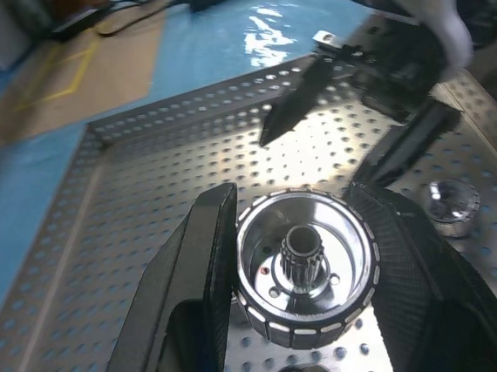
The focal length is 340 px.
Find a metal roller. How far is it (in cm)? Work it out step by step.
Position in the image: (304, 266)
Edge pixels: (306, 349), (309, 189)
Size in pixels = √((309 − 306)² + (349 − 189)²) = 160 px
Real size ≈ 4.0 cm
Depth = focal length × real size ÷ size in pixels = 340 × 4.0 ÷ 160 = 8.5 cm
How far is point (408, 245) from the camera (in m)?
0.070
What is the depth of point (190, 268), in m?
0.066
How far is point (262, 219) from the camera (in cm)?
9.4
